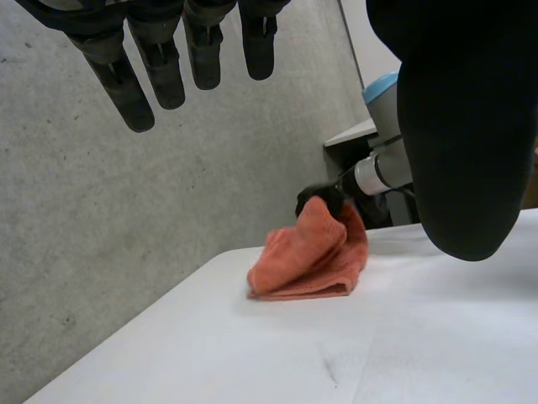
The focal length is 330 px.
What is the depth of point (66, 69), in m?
0.698
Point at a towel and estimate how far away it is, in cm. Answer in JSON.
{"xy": [311, 260], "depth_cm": 56.3}
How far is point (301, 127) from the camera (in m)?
1.585
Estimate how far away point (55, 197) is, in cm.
63.8
